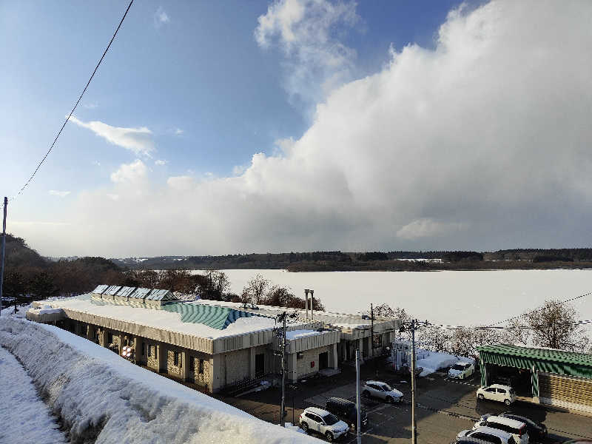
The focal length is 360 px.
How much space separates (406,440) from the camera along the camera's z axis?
60.2ft

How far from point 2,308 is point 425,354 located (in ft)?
228

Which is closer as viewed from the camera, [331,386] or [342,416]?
[342,416]

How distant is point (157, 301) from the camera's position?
3966 centimetres

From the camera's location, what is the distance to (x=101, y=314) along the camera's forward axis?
38.7 metres

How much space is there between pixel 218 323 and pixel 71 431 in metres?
19.6

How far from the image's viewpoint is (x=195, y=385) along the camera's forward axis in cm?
2678

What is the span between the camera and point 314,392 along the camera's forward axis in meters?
26.0

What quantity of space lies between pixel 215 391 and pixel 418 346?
80.7 ft

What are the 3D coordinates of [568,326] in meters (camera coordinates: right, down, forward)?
(27.44, 10.54, 36.53)

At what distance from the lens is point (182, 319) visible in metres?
32.6

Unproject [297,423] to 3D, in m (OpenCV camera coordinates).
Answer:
(0.06, 11.43, 20.58)

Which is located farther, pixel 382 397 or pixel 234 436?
pixel 382 397

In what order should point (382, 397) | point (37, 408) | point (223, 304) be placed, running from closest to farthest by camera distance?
point (37, 408) < point (382, 397) < point (223, 304)

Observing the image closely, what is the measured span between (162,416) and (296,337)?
2050 centimetres

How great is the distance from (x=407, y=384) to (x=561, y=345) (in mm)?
19712

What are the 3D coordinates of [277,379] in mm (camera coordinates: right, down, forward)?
(-1390, 12112, 27828)

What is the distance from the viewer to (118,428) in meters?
8.96

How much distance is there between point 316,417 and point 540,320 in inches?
1276

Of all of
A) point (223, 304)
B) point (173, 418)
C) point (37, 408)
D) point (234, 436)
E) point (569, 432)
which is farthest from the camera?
point (223, 304)

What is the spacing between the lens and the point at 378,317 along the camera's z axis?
1613 inches

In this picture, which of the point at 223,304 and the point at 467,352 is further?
the point at 223,304

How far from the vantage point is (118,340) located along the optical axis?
3662 centimetres
